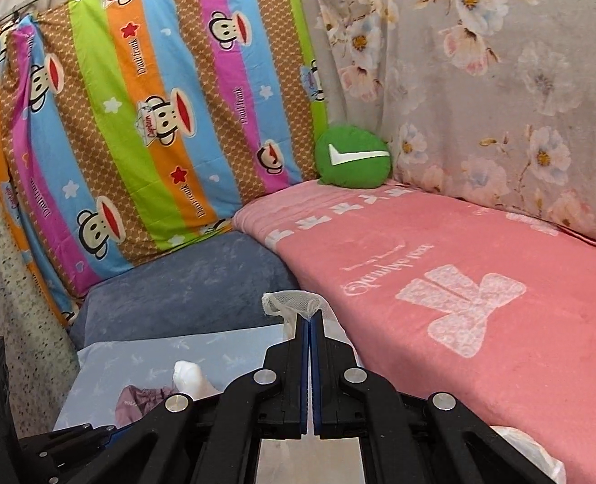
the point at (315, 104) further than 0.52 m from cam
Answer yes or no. Yes
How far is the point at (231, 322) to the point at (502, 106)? 1.079 m
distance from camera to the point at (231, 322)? 0.802 m
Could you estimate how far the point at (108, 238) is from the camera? 0.862 m
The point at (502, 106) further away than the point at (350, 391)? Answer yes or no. Yes
